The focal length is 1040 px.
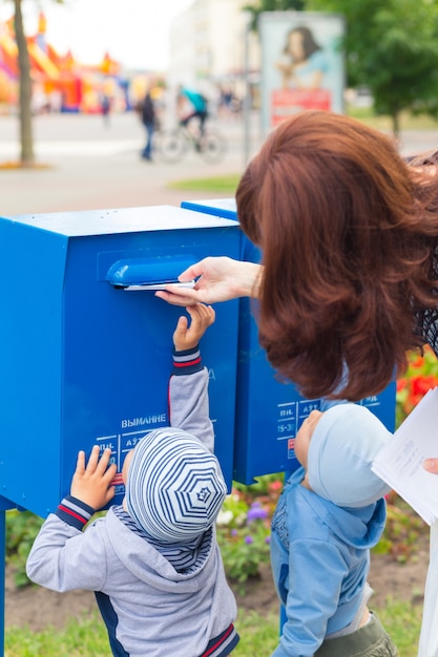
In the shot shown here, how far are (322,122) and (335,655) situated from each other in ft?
4.29

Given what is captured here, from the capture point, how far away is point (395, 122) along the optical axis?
12562 mm

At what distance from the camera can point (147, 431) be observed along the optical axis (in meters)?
2.22

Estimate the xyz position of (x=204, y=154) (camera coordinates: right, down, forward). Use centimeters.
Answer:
(-27, -319, 1902)

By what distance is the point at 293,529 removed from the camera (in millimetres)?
2248

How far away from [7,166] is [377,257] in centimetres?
1626

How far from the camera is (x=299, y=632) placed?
85.2 inches

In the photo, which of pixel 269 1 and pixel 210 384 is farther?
pixel 269 1

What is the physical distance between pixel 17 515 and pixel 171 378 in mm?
1803

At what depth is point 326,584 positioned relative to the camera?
85.7 inches

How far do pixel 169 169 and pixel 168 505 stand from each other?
15808 millimetres

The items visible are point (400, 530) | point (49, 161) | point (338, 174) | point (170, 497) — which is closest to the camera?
point (338, 174)

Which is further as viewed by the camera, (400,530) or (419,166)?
(400,530)

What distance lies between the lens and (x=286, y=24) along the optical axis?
916cm

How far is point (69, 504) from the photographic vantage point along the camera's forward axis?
2115 mm

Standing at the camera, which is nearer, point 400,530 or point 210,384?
point 210,384

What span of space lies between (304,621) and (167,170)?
15.5 metres

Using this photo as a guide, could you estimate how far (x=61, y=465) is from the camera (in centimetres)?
211

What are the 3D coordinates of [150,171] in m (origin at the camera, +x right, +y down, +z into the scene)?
(-1.11, -2.55, 16.88)

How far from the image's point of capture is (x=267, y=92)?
31.1 ft

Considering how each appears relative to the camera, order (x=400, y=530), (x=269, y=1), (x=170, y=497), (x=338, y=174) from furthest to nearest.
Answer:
(x=269, y=1)
(x=400, y=530)
(x=170, y=497)
(x=338, y=174)

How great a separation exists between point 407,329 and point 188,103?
19.6 meters

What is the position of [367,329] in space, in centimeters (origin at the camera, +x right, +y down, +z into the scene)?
(22, 0, 157)
